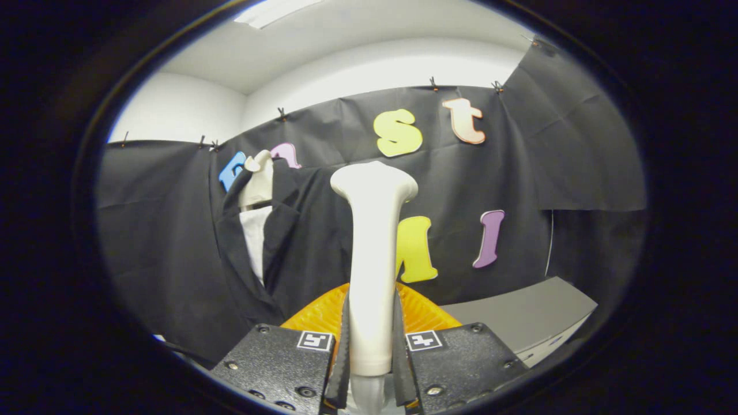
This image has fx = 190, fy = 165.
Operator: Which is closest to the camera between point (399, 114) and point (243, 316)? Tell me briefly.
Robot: Point (243, 316) sits closer.
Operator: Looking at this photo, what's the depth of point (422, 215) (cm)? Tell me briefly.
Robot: I'd say 70.0 cm.
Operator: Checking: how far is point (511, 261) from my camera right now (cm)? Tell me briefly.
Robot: Roughly 63.8 cm from the viewpoint.
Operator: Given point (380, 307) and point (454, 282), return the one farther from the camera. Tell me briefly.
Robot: Probably point (454, 282).
